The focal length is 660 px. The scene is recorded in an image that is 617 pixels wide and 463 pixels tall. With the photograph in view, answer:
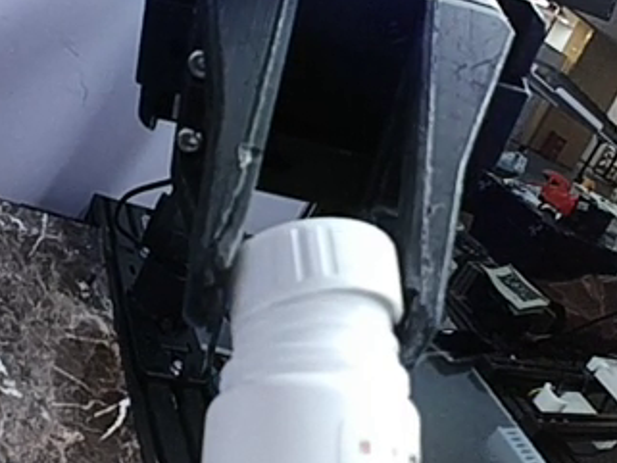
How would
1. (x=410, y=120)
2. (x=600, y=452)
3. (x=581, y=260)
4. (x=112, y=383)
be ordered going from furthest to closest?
(x=581, y=260) → (x=600, y=452) → (x=112, y=383) → (x=410, y=120)

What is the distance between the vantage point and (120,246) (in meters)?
0.70

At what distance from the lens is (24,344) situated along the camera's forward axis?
0.51 meters

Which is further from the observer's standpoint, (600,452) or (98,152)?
(600,452)

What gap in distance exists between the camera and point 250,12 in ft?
0.41

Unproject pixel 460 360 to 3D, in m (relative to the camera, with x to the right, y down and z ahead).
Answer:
(0.200, 0.172, 0.850)

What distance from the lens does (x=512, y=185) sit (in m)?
3.87

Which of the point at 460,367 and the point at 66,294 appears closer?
the point at 66,294

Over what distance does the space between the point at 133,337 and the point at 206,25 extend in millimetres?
492

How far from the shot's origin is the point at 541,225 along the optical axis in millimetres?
3509

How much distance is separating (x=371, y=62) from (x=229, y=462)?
0.10 metres

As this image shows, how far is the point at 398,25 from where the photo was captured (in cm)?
14.8

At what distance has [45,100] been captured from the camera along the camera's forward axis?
69.5 cm

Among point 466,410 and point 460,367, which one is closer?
point 466,410

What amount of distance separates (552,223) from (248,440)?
3.74 m

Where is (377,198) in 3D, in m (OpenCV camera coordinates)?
(0.017, -0.008, 0.162)

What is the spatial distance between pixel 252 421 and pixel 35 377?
456mm

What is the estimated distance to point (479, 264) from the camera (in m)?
3.57

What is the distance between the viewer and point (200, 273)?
0.337 feet

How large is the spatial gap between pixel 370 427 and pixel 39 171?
73.6 centimetres

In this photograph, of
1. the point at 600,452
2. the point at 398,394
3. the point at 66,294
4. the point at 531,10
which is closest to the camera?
the point at 398,394

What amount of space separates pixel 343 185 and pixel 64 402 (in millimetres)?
387

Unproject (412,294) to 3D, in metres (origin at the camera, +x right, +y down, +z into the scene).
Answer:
(0.017, 0.010, 0.105)
